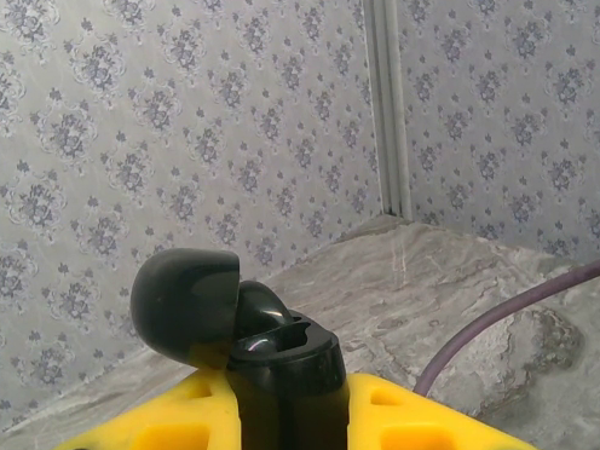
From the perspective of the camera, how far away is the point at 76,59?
0.532 metres

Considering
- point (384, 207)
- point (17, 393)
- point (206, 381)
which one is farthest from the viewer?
point (384, 207)

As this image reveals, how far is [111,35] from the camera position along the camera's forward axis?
0.552m

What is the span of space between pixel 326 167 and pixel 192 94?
280 millimetres

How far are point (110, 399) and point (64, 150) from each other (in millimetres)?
298

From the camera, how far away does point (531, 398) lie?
1.529 ft

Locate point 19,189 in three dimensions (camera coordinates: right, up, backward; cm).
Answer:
(-31.2, 4.0, -51.7)

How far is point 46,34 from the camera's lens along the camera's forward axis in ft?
1.662

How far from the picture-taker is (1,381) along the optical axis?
0.542 meters

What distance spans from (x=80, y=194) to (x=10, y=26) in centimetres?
19.2

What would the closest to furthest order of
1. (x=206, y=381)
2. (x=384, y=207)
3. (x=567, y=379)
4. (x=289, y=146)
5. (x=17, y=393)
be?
(x=206, y=381) < (x=567, y=379) < (x=17, y=393) < (x=289, y=146) < (x=384, y=207)

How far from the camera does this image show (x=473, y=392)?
48.3cm

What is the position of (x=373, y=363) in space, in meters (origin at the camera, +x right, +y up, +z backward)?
(0.083, -0.158, -0.544)

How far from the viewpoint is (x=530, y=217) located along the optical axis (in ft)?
2.531

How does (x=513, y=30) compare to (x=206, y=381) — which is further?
(x=513, y=30)

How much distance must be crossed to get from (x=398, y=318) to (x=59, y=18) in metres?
0.533

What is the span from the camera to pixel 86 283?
0.587 meters

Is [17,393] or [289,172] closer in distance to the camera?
[17,393]

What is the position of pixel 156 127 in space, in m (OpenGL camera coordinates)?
(-0.186, 0.126, -0.611)

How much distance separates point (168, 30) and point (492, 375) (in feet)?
1.824

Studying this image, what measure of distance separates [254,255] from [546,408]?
1.481 feet

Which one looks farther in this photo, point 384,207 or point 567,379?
point 384,207

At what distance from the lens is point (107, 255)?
0.599m
